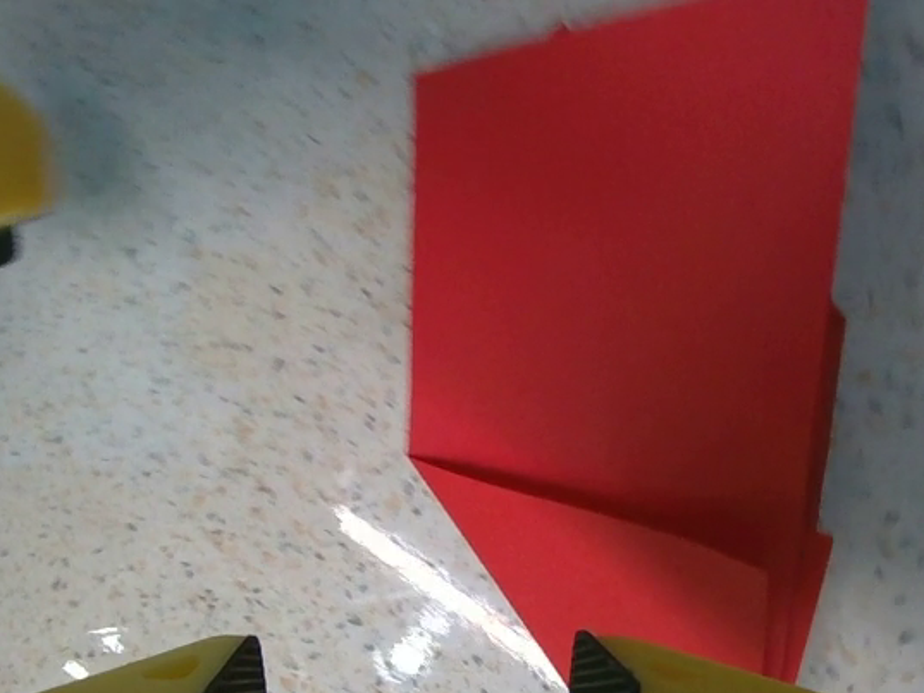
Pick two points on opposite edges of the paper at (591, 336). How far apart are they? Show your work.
Physical size ≈ 9.6 cm
Endpoints: (412, 334), (842, 340)
Size in pixels = sqrt((842 - 412)^2 + (340 - 334)^2) = 430 px
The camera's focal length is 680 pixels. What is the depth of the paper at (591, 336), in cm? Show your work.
Depth = focal length * physical size / size in pixels = 680 * 9.6 / 430 = 15.2 cm
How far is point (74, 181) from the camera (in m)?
0.24
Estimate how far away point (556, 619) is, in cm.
16.3
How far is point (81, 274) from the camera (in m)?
0.24
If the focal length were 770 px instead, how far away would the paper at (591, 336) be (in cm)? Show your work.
Depth = focal length * physical size / size in pixels = 770 * 9.6 / 430 = 17.2 cm
